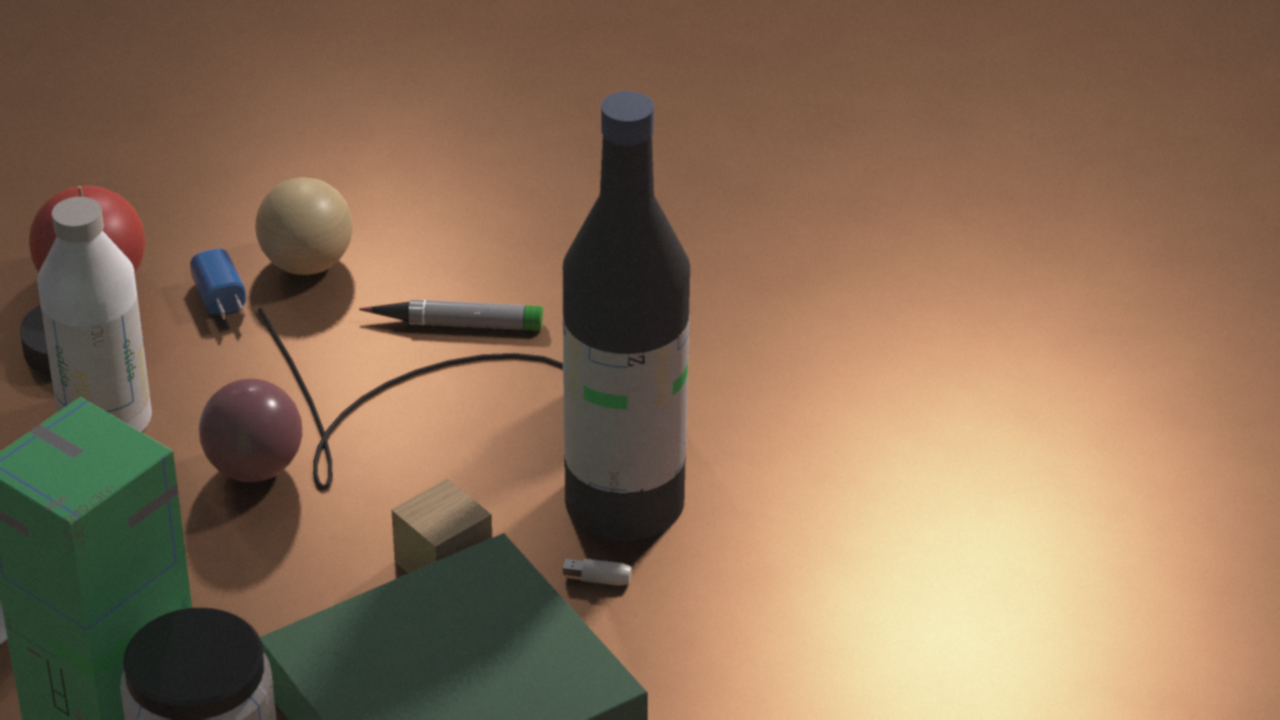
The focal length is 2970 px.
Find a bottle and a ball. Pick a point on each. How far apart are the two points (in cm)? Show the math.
Bottle: pixel (93, 317), depth ≈ 184.4 cm
Ball: pixel (303, 226), depth ≈ 200.5 cm
Difference across the image ≈ 12.9 cm
Depth difference = 200.5 - 184.4 = 16.1 cm
Total distance = √(difference across the image² + depth difference²) = √(12.9² + 16.1²) = 20.6 cm
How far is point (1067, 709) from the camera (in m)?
1.736
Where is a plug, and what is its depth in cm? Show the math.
Location: (218, 282)
Edge pixels: (204, 251), (231, 311)
Apparent size = √((231 - 204)² + (311 - 251)²) = 66 px
True size ≈ 4.7 cm
Depth = focal length · true size / apparent size = 2970 · 4.7 / 66 = 211.5 cm
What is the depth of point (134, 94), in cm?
221.9
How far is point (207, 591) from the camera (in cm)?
180.7
